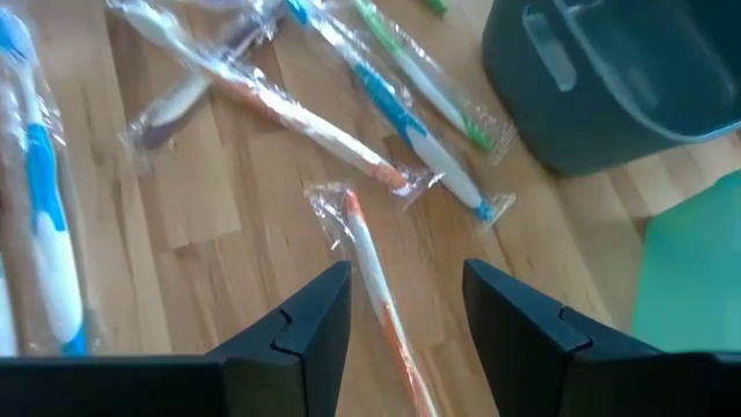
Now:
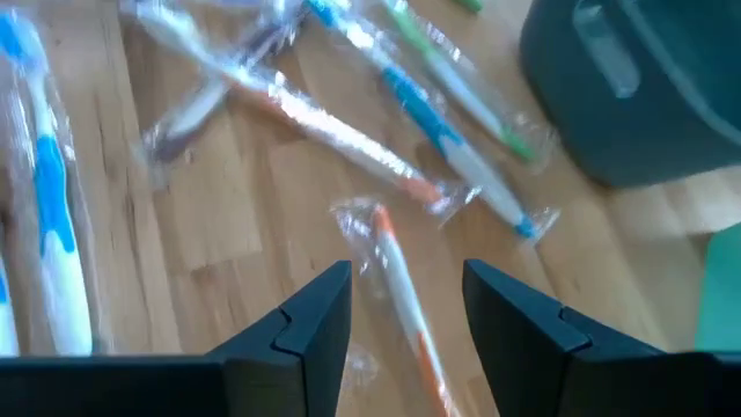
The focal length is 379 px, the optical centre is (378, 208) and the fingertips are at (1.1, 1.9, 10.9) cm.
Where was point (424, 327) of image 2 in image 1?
[389, 298]
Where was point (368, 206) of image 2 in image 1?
[340, 191]
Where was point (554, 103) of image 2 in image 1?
[512, 99]
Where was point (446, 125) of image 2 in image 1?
[412, 118]
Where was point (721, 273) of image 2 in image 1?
[661, 252]
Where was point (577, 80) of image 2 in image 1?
[528, 78]
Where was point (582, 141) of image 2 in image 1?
[538, 134]
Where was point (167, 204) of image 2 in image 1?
[152, 187]
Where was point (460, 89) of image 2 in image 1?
[425, 85]
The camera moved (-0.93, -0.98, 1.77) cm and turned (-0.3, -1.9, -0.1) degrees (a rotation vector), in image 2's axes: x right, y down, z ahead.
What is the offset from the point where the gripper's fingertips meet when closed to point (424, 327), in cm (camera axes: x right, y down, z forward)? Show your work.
In image 1: (389, 298)
Lens distortion: small
With the camera's turn undone = (389, 298) rotated by (0.3, 1.9, 0.1) degrees = (401, 296)
Disparity in y = 296 − 327 = -31 px
Pixels from centre = 296 − 208 = 88 px
Depth = (focal length × move down − pixels from centre × move ahead) ÷ disparity = (379 × (-0.98) − 88 × 1.77) ÷ (-31) = (-371.42 − 155.76) ÷ (-31) = -527.18 ÷ (-31) = 17.0 cm
Right of the camera = (x − centre x) × depth ÷ focal length = (424 − 378) × 17.0 ÷ 379 = 2.1 cm
Down from the camera = (y − centre y) × depth ÷ focal length = (327 − 208) × 17.0 ÷ 379 = 5.3 cm
From the fingertips = (right, down, depth) − fingertips = (2.1, 5.3, 17.0) − (1.1, 1.9, 10.9) = (1.0, 3.4, 6.1) cm
Would closing now pinch that exact spot? no
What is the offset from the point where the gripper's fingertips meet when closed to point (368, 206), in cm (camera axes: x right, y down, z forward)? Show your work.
In image 1: (340, 191)
Lens distortion: small
With the camera's turn undone = (340, 191) rotated by (0.3, 1.9, 0.1) degrees = (353, 189)
Disparity in y = 189 − 206 = -17 px
Pixels from centre = 189 − 208 = -19 px
Depth = (focal length × move down − pixels from centre × move ahead) ÷ disparity = (379 × (-0.98) − (-19) × 1.77) ÷ (-17) = (-371.42 − (-33.63)) ÷ (-17) = -337.79 ÷ (-17) = 19.9 cm
Right of the camera = (x − centre x) × depth ÷ focal length = (368 − 378) × 19.9 ÷ 379 = -0.5 cm
Down from the camera = (y − centre y) × depth ÷ focal length = (206 − 208) × 19.9 ÷ 379 = -0.1 cm
From the fingertips = (right, down, depth) − fingertips = (-0.5, -0.1, 19.9) − (1.1, 1.9, 10.9) = (-1.6, -2.0, 9.0) cm
Would closing now pinch that exact spot? no
